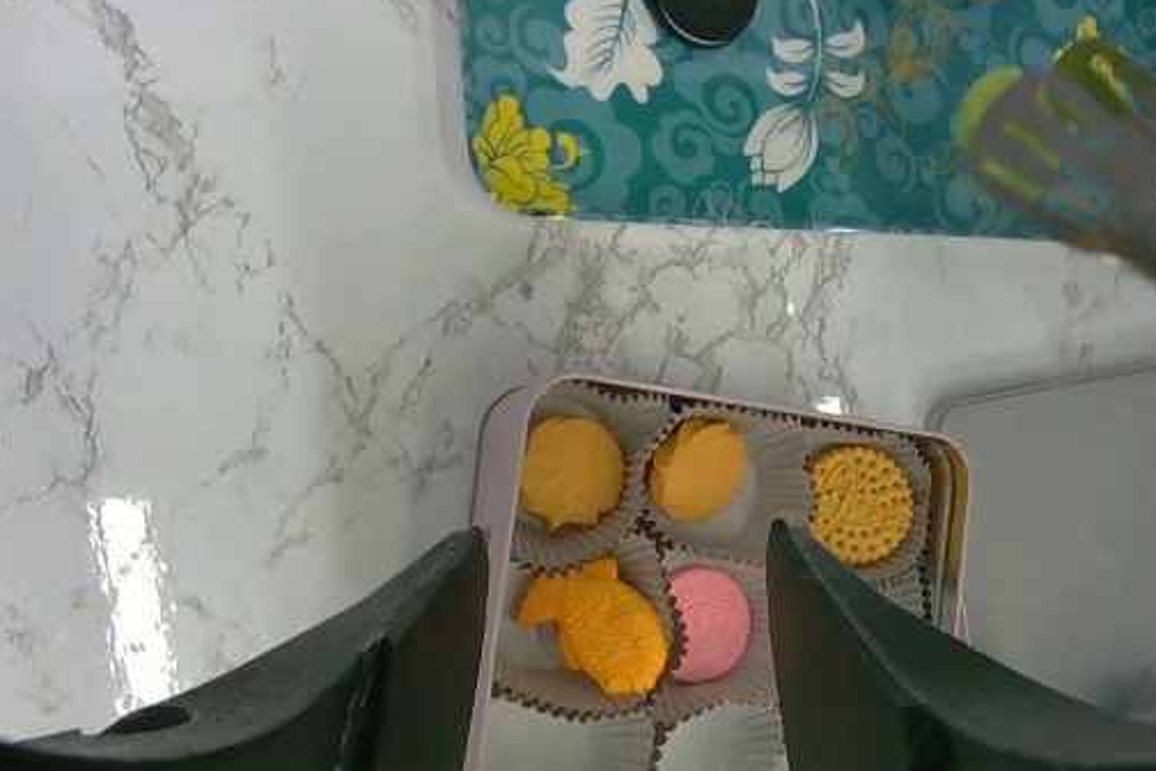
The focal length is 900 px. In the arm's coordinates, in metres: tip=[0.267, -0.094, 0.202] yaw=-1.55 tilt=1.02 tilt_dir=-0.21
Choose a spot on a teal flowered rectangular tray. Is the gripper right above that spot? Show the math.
Teal flowered rectangular tray: at (815, 122)
Going straight down, the gripper lands at: (442, 533)
Error right in the image ≈ 0.156 m
Error up in the image ≈ 0.178 m
Image right, in the arm's axes = (cos(yaw), sin(yaw)) = (cos(-1.55), sin(-1.55)) = (0.021, -1.000)
Image up, in the arm's axes = (-sin(yaw), cos(yaw)) = (1.000, 0.021)
Move = error right × image right + error up × image up = 0.156 × (0.021, -1.000) + 0.178 × (1.000, 0.021) = (0.181, -0.152) m
Goal = tip + move = (0.267, -0.094) + (0.181, -0.152) = (0.448, -0.246) m
Length of the move = √(0.181² + (-0.152)²) = 0.236 m
Lined up (within 0.02 m)? 0.236 ≥ 0.02, so no
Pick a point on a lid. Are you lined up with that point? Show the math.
Lid: at (1102, 586)
Going straight down, the gripper lands at: (442, 533)
Error right in the image ≈ 0.328 m
Error up in the image ≈ -0.029 m
Image right, in the arm's axes = (cos(yaw), sin(yaw)) = (cos(-1.55), sin(-1.55)) = (0.021, -1.000)
Image up, in the arm's axes = (-sin(yaw), cos(yaw)) = (1.000, 0.021)
Move = error right × image right + error up × image up = 0.328 × (0.021, -1.000) + (-0.029) × (1.000, 0.021) = (-0.022, -0.329) m
Goal = tip + move = (0.267, -0.094) + (-0.022, -0.329) = (0.245, -0.423) m
Length of the move = √((-0.022)² + (-0.329)²) = 0.330 m
Lined up (within 0.02 m)? 0.330 ≥ 0.02, so no
